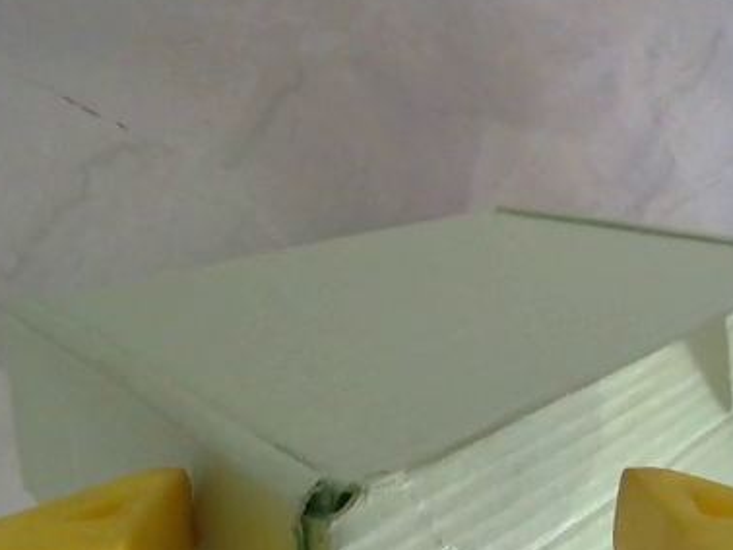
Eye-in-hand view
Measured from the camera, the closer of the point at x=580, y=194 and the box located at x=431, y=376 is the box located at x=431, y=376.
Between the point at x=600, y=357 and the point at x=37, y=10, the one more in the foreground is the point at x=600, y=357.
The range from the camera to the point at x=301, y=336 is 0.128 m.
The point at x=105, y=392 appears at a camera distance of 0.118 m.
